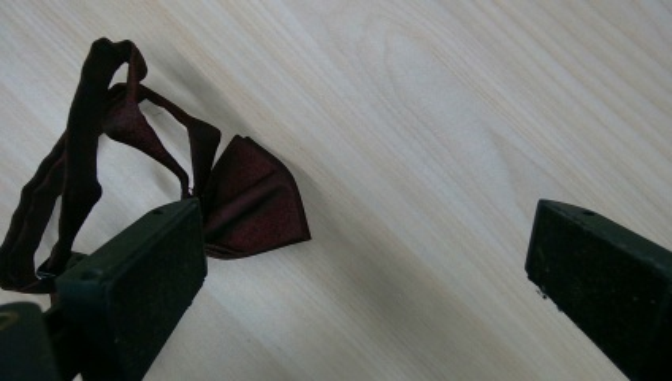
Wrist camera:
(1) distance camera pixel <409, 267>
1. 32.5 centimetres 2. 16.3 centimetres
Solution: 2
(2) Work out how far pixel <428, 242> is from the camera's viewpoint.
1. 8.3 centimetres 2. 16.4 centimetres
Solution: 2
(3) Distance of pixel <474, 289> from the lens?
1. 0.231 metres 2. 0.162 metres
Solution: 2
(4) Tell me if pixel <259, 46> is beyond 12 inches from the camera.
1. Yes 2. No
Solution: 2
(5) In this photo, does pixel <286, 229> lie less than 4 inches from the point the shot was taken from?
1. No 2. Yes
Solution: 1
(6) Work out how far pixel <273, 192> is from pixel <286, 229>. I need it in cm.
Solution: 1.7 centimetres
